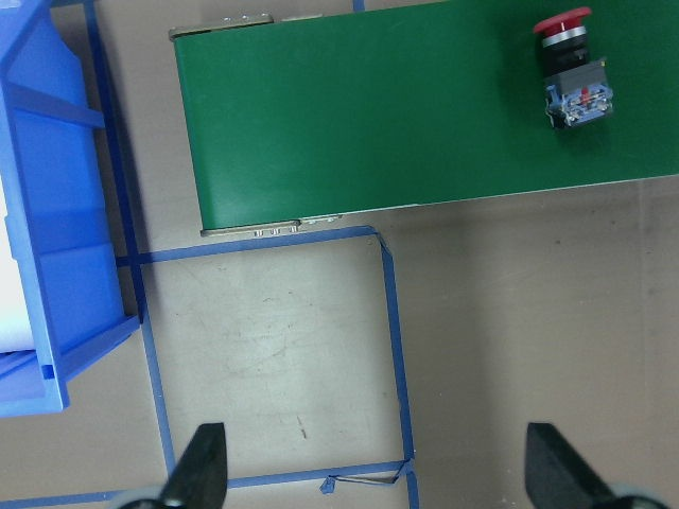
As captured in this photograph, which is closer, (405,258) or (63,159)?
(63,159)

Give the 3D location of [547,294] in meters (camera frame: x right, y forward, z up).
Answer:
(0.196, 0.469, -0.036)

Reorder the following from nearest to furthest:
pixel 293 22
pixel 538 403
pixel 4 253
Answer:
pixel 293 22 → pixel 4 253 → pixel 538 403

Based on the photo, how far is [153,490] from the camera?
499 mm

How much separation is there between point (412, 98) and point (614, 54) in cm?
15.7

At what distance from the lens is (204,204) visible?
39.3cm

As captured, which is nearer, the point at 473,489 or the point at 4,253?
the point at 4,253

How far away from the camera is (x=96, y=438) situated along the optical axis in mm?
494

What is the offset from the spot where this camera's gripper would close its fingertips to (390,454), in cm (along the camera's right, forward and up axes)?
(3.6, 33.2, -14.1)

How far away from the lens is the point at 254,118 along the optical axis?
1.260 feet

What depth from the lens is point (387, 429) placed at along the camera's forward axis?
19.25 inches

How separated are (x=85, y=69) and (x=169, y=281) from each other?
207 mm

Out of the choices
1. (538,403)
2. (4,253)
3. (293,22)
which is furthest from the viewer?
(538,403)

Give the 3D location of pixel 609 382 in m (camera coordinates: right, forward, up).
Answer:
(0.261, 0.480, -0.123)

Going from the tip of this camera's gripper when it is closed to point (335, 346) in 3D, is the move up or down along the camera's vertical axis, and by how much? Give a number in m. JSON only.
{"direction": "down", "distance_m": 0.030}

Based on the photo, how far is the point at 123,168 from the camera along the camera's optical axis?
458 mm

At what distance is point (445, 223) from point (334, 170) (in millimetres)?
132

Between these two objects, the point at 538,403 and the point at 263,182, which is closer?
the point at 263,182

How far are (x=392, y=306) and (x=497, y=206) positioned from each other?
13.6cm

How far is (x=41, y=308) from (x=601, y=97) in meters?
0.42

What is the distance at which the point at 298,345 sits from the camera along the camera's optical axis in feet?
1.57

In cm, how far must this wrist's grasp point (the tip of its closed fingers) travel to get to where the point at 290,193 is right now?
25.9

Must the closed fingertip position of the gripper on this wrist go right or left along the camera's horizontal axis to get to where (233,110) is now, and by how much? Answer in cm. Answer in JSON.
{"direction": "left", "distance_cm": 9.7}

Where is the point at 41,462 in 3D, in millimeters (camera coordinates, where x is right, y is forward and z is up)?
(-305, 498, -210)

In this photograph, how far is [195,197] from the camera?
0.46m

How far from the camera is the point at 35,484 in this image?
1.643 feet

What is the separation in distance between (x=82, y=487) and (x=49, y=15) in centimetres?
44.4
